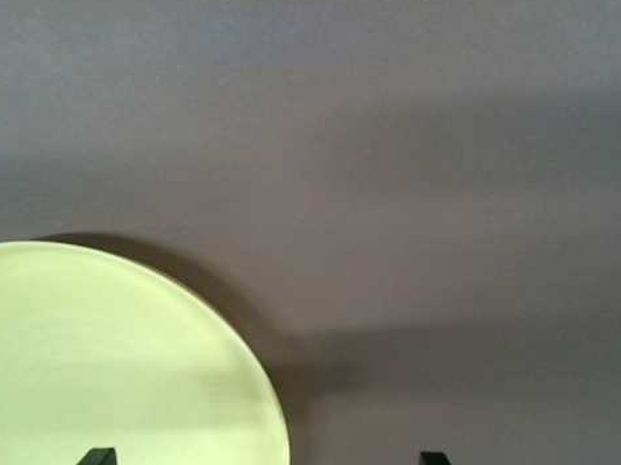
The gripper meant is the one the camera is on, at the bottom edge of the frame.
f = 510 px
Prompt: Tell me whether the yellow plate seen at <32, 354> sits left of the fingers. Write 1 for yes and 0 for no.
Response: 1

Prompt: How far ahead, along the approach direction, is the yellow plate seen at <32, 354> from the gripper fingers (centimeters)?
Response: about 5.7 centimeters

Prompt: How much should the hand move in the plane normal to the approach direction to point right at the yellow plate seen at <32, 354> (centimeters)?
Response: left: 10.6 centimeters / up: 2.1 centimeters

